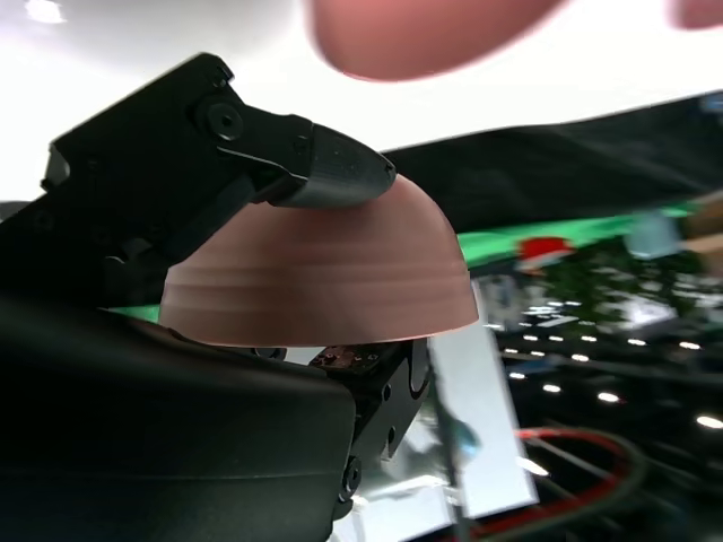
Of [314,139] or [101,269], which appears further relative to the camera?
[314,139]

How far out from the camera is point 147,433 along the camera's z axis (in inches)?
2.38

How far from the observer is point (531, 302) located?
16.843 feet

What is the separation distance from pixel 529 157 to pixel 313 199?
0.81 meters

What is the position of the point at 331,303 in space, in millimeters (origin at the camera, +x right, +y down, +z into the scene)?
(-9, 8, 121)

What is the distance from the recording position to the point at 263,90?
32.8 cm

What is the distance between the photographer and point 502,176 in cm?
83.4

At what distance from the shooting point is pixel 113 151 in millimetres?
72

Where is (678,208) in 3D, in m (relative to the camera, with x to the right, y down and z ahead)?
(0.637, -0.133, 0.894)

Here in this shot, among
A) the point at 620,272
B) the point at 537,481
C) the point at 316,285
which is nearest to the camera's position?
the point at 316,285

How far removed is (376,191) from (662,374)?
18.004 ft

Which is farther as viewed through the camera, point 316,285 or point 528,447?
point 528,447

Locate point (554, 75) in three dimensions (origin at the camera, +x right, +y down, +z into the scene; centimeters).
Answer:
(18.5, -19.4, 43.1)

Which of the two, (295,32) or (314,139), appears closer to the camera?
(314,139)

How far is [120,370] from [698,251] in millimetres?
2094

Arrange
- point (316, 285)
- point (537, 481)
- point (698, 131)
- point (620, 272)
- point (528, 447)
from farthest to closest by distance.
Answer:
point (528, 447) > point (537, 481) > point (620, 272) > point (698, 131) > point (316, 285)

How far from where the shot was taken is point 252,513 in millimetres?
73

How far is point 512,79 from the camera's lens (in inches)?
16.54

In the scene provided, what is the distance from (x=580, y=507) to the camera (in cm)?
392.0

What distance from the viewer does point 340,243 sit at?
12.5 cm

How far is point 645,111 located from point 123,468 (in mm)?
966

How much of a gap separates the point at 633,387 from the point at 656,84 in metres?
5.09

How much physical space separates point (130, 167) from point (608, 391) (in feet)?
18.55
